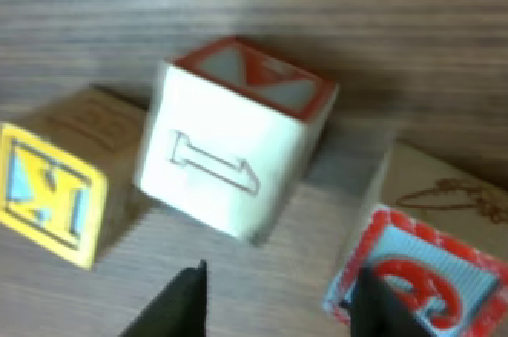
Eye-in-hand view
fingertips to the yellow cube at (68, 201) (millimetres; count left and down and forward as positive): (49, -5, 22)
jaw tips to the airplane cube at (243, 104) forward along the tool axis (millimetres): 11
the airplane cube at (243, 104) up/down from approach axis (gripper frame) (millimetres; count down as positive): -34
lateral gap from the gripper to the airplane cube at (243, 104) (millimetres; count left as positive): 7
